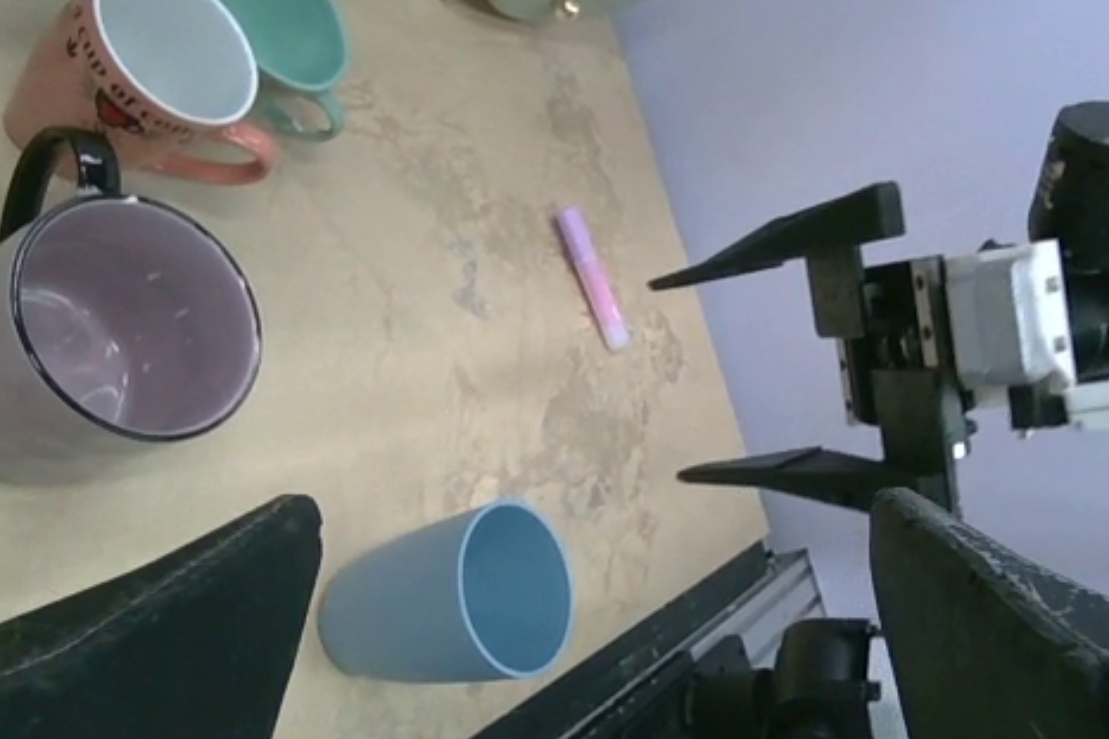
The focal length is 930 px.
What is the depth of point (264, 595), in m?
0.125
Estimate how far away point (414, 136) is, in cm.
61.1
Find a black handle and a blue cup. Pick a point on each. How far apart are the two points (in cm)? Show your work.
Black handle: at (96, 160), depth ≈ 32.4 cm
Blue cup: at (433, 588), depth ≈ 38.9 cm
Difference across the image ≈ 19.8 cm
Depth difference = 38.9 - 32.4 = 6.5 cm
Total distance = √(difference across the image² + depth difference²) = √(19.8² + 6.5²) = 20.8 cm
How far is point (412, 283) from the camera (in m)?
0.567
